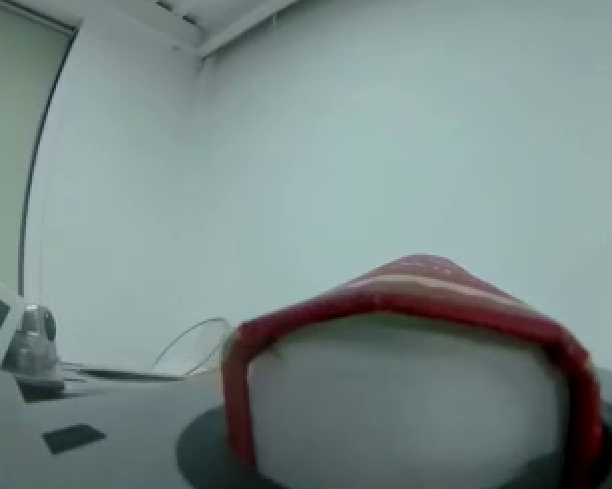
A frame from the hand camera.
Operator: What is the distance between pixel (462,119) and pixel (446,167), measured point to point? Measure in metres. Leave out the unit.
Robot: 0.212
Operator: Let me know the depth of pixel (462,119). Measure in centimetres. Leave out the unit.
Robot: 100.3
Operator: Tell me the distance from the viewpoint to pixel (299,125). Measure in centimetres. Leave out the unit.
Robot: 163.1
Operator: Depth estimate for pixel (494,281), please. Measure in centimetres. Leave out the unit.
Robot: 91.0
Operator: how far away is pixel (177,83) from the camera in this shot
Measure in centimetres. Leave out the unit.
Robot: 229.9
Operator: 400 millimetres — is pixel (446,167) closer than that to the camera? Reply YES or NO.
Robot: NO.
